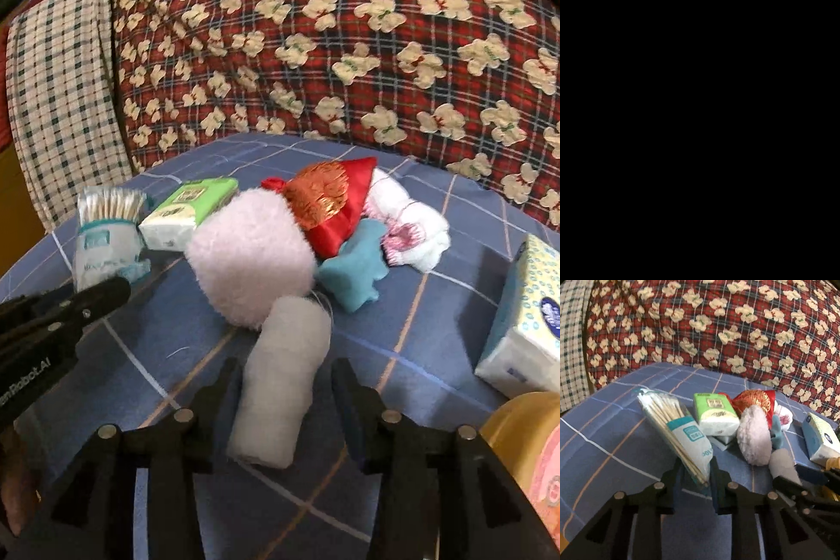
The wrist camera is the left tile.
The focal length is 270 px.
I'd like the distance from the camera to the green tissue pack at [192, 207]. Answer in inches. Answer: around 6.3 in
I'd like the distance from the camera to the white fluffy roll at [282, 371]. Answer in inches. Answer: around 4.2 in
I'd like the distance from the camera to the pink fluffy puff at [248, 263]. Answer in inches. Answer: around 5.3 in
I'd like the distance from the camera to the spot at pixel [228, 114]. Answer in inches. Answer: around 21.3 in
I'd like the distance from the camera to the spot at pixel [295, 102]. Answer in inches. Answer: around 16.4 in
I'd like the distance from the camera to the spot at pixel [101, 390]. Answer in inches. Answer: around 4.9 in
